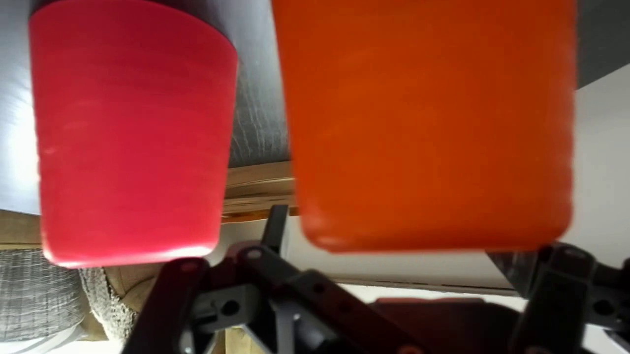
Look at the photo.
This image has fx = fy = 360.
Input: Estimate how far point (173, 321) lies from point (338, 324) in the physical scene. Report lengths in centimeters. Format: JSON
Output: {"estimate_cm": 3.9}
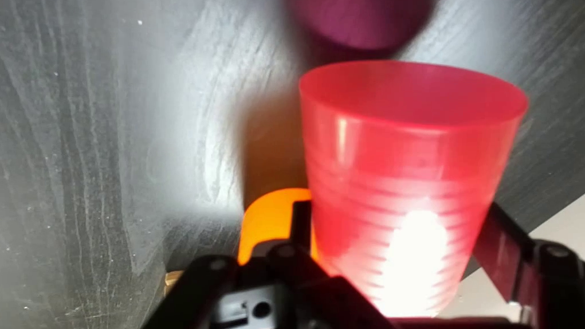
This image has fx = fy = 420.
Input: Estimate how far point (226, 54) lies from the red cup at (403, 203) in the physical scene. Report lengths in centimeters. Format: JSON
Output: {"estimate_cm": 9.8}
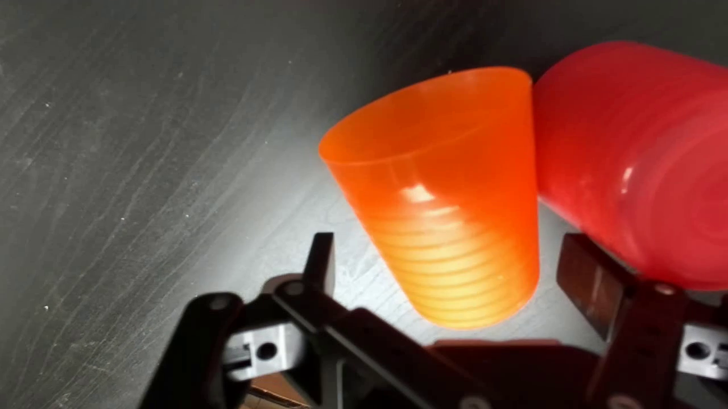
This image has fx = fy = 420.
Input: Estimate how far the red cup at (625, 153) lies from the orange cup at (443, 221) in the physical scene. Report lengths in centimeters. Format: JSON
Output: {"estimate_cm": 5.4}
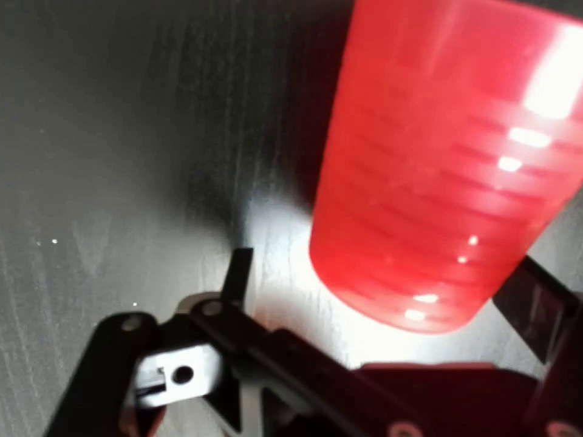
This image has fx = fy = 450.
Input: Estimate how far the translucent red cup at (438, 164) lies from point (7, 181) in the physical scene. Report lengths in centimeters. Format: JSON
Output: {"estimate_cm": 14.0}
